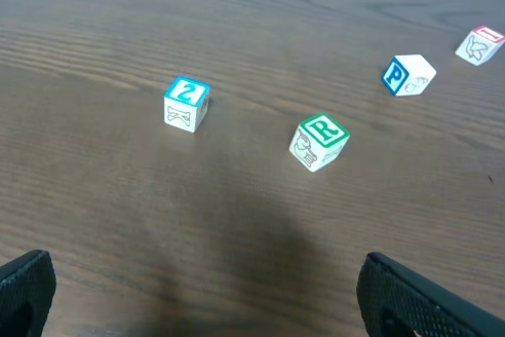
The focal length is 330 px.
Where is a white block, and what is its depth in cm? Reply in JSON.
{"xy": [484, 40], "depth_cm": 37.0}
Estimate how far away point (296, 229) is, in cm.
23.5
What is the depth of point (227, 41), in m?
0.374
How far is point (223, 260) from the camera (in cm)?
21.6
